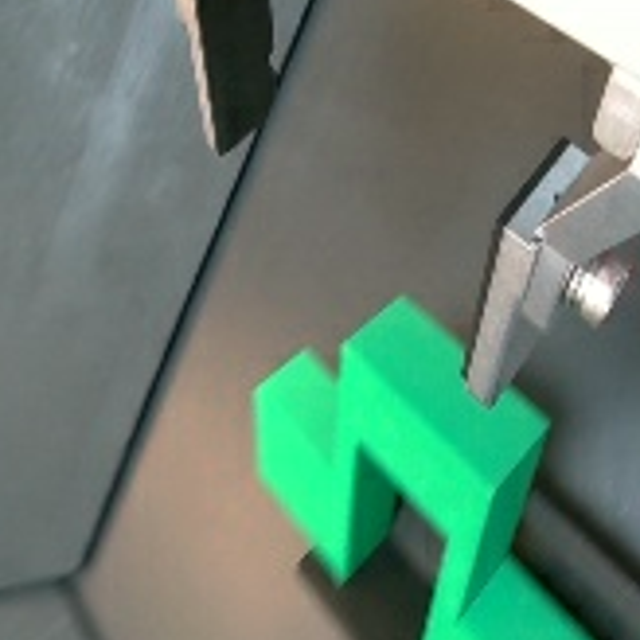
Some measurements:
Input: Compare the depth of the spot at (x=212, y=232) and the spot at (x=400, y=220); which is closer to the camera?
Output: the spot at (x=400, y=220)
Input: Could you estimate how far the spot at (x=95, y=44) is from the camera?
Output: roughly 13.2in
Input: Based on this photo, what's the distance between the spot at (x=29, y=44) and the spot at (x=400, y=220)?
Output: roughly 8.4in
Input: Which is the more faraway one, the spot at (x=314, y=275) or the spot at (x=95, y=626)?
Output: the spot at (x=95, y=626)
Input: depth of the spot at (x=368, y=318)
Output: roughly 12.0in
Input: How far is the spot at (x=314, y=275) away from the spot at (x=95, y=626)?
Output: roughly 8.9in
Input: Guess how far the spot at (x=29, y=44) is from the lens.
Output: roughly 13.1in
